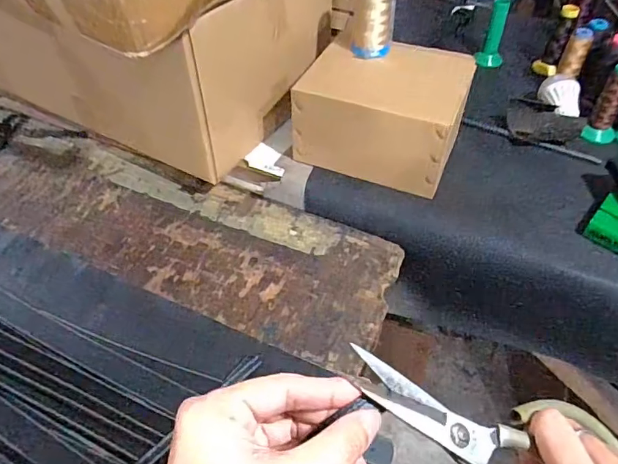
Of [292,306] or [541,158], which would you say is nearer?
[292,306]

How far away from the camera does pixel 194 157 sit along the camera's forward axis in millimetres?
713

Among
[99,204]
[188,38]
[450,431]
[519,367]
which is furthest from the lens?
[519,367]

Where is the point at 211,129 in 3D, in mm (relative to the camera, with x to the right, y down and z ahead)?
(-141, -148, 690)

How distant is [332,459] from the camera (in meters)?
0.22

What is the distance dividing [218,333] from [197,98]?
314 mm

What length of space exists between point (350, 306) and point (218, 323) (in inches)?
6.95

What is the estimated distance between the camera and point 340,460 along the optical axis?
0.22 metres

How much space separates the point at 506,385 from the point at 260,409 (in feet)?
4.30

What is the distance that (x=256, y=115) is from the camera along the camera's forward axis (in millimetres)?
784

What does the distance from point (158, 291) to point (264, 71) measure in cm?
37.1

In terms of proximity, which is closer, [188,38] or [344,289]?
[188,38]

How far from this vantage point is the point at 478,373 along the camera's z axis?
4.494ft

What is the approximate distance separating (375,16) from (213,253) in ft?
1.43

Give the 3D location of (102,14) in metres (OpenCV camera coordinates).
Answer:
(-0.215, -0.226, 0.498)

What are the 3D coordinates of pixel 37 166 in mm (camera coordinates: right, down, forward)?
(-482, -117, 860)

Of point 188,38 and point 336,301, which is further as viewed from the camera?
point 336,301

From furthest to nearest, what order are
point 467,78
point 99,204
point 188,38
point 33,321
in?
point 99,204, point 467,78, point 33,321, point 188,38

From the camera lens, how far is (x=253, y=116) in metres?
0.78

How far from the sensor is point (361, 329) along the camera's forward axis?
2.016 ft

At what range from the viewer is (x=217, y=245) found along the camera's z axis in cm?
72.2

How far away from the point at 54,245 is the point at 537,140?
790mm

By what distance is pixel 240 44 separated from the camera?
0.67 m
